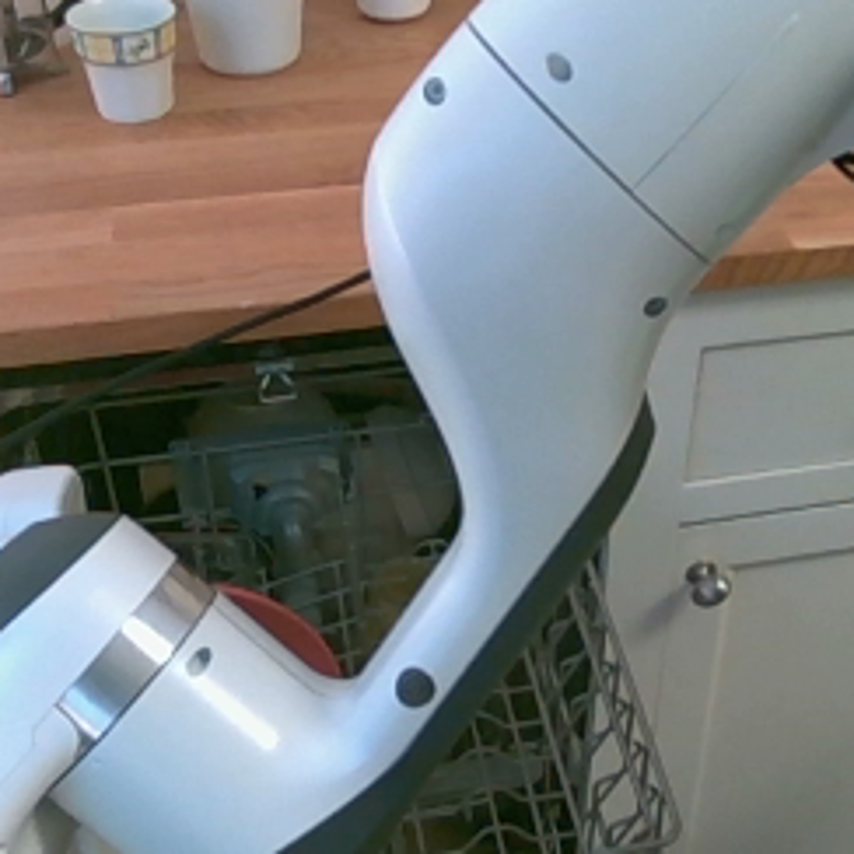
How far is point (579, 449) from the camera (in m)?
0.41
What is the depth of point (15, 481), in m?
0.64
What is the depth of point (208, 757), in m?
0.47
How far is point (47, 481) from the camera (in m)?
0.64
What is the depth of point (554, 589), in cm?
43.9
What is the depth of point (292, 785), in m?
0.47
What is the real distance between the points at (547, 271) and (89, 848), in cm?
40.1
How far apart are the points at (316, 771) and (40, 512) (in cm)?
20.7
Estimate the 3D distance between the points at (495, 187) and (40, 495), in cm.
33.3
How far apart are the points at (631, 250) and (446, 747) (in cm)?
18.8
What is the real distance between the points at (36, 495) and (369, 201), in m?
0.29
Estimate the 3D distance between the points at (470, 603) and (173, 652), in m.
0.11
